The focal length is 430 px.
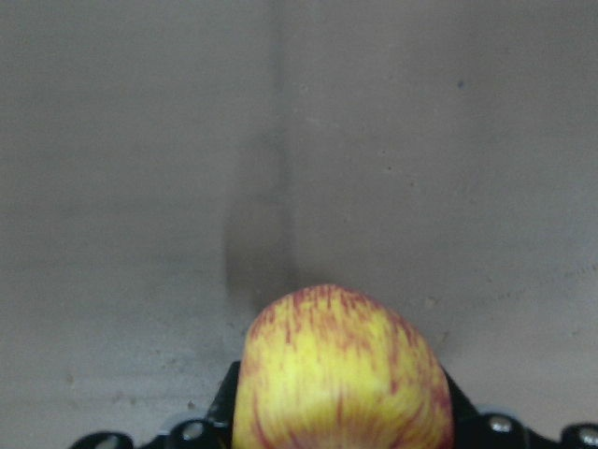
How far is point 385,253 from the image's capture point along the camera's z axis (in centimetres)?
15.6

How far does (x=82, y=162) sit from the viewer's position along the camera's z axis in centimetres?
15.2

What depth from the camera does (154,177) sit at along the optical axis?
0.153 m

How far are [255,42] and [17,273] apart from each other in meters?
0.119

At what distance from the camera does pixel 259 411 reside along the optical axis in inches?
3.98

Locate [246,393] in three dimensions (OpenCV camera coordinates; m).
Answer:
(-0.013, 0.042, 0.108)

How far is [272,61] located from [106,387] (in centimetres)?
13.4

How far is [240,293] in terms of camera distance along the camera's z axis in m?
0.158

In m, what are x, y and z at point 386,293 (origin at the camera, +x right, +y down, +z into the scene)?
(0.031, 0.025, 0.158)

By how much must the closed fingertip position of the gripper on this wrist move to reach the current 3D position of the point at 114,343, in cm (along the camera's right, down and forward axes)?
(-8.1, -1.4, 0.1)

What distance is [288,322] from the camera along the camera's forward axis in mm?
114

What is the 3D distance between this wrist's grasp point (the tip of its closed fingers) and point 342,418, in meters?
0.066

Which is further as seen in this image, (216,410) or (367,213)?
(367,213)

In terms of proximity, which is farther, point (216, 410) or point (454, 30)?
point (454, 30)

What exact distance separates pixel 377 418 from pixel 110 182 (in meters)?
0.117

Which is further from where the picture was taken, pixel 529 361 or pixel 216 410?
pixel 529 361

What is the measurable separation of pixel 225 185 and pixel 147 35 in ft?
0.186

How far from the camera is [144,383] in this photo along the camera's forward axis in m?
0.163

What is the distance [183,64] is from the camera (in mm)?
147

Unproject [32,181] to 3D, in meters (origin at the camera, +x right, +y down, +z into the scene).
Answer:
(-0.095, -0.016, 0.153)

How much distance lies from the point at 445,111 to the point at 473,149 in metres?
0.016

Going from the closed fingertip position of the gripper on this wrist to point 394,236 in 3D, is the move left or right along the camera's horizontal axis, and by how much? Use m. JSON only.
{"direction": "right", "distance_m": 0.022}

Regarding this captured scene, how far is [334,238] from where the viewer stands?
155 mm

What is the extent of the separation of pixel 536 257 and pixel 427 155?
0.179 ft
